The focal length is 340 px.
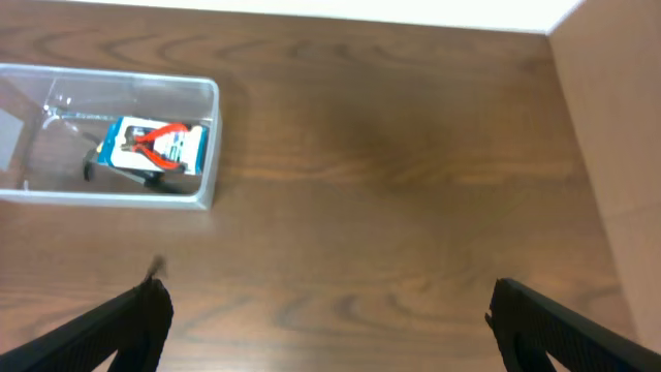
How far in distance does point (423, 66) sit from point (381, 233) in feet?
1.140

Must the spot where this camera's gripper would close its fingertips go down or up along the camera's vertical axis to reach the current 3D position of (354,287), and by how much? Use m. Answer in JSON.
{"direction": "down", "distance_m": 0.121}

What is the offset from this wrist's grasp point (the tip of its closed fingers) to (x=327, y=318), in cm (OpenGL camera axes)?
(0.1, -16.1, -39.4)

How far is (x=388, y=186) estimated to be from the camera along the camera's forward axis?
56.7 centimetres

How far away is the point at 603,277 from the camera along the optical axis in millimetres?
554

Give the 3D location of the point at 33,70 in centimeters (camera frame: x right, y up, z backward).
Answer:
(-41.5, 16.1, -46.9)

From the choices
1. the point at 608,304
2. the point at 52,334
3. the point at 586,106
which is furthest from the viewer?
the point at 586,106

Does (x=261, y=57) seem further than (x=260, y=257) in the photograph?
Yes

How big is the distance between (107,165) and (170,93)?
0.471 ft

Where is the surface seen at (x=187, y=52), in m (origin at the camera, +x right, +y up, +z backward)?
(-0.257, 0.243, -0.611)

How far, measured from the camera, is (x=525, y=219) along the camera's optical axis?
0.574m

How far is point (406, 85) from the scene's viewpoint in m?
0.639

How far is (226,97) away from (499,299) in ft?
1.891

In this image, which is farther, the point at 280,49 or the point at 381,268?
the point at 280,49

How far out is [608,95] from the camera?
58.0 cm

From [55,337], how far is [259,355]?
17.85 inches

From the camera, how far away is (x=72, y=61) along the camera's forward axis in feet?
1.904

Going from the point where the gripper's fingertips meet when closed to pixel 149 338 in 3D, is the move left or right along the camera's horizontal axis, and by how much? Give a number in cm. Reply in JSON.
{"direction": "left", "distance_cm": 4.6}

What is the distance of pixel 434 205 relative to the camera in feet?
1.853

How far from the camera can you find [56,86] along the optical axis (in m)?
0.502

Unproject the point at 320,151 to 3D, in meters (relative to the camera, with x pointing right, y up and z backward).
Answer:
(-0.011, 0.057, -0.575)

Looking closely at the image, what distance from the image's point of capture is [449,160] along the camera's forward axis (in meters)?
0.596

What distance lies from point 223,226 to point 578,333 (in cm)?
49.8

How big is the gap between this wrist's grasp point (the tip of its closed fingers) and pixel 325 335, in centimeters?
42.7

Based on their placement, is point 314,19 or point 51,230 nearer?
point 51,230

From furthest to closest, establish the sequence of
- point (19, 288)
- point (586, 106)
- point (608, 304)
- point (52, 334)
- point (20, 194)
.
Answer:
1. point (586, 106)
2. point (608, 304)
3. point (19, 288)
4. point (20, 194)
5. point (52, 334)
